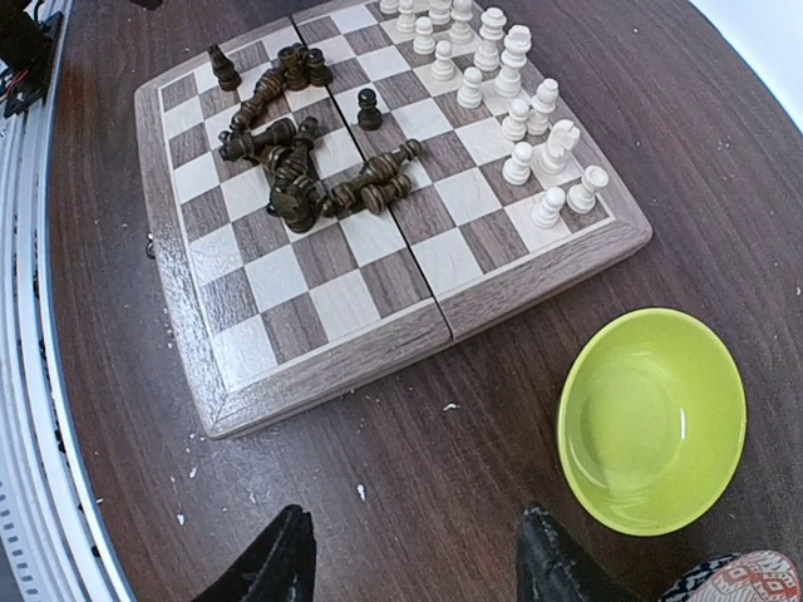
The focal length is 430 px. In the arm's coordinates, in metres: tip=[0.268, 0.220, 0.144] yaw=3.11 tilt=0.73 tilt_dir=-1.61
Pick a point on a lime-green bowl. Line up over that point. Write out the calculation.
Lime-green bowl: at (654, 413)
Going straight down, the gripper lands at: (413, 474)
Offset right in the image ≈ 0.139 m
Offset up in the image ≈ 0.024 m
Image right, in the arm's axes = (cos(yaw), sin(yaw)) = (cos(3.11), sin(3.11)) = (-1.000, 0.032)
Image up, in the arm's axes = (-sin(yaw), cos(yaw)) = (-0.032, -1.000)
Move = offset right * image right + offset up * image up = 0.139 * (-1.000, 0.032) + 0.024 * (-0.032, -1.000) = (-0.140, -0.020) m
New position = tip + move = (0.268, 0.220) + (-0.140, -0.020) = (0.128, 0.200) m
Length of the move = sqrt((-0.140)^2 + (-0.020)^2) = 0.141 m
Lined up before moving (within 0.02 m)? 0.141 >= 0.02, so no
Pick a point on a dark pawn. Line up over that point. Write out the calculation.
Dark pawn: at (223, 69)
Going straight down, the gripper lands at: (413, 474)
Offset right in the image ≈ -0.129 m
Offset up in the image ≈ 0.257 m
Image right, in the arm's axes = (cos(yaw), sin(yaw)) = (cos(3.11), sin(3.11)) = (-1.000, 0.032)
Image up, in the arm's axes = (-sin(yaw), cos(yaw)) = (-0.032, -1.000)
Move = offset right * image right + offset up * image up = -0.129 * (-1.000, 0.032) + 0.257 * (-0.032, -1.000) = (0.121, -0.261) m
New position = tip + move = (0.268, 0.220) + (0.121, -0.261) = (0.389, -0.041) m
Length of the move = sqrt(0.121^2 + (-0.261)^2) = 0.288 m
Lined up before moving (within 0.02 m)? 0.288 >= 0.02, so no
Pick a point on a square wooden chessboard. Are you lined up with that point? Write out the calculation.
Square wooden chessboard: at (289, 320)
Going straight down, the gripper lands at: (413, 474)
Offset right in the image ≈ -0.065 m
Offset up in the image ≈ 0.081 m
Image right, in the arm's axes = (cos(yaw), sin(yaw)) = (cos(3.11), sin(3.11)) = (-1.000, 0.032)
Image up, in the arm's axes = (-sin(yaw), cos(yaw)) = (-0.032, -1.000)
Move = offset right * image right + offset up * image up = -0.065 * (-1.000, 0.032) + 0.081 * (-0.032, -1.000) = (0.062, -0.083) m
New position = tip + move = (0.268, 0.220) + (0.062, -0.083) = (0.330, 0.137) m
Length of the move = sqrt(0.062^2 + (-0.083)^2) = 0.104 m
Lined up (within 0.02 m)? 0.104 >= 0.02, so no
